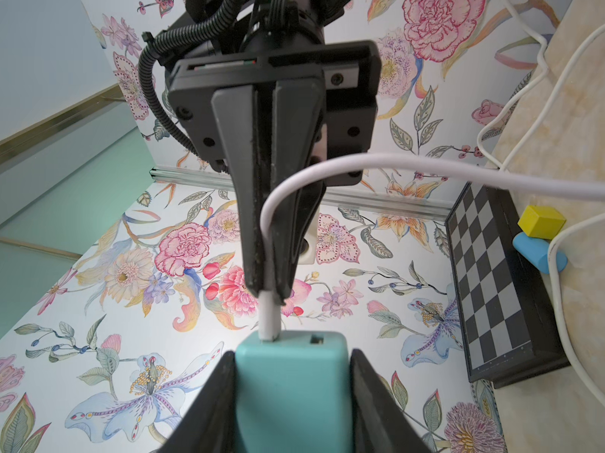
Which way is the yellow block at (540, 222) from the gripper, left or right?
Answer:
From what I can see, right.
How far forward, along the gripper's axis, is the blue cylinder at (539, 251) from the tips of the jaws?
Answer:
Roughly 8.0 inches ahead of the tips.
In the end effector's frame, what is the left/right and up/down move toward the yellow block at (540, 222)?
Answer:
You'd move 12.1 inches right and 2.2 inches down.
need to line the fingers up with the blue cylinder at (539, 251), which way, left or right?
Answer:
Should be right.
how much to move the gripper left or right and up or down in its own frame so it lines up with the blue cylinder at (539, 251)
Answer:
It's 11.9 inches right and 3.4 inches down.
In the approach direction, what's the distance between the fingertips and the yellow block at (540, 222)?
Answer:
8.7 inches or so.
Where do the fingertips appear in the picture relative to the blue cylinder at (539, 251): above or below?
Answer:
In the picture, the fingertips are below the blue cylinder at (539, 251).
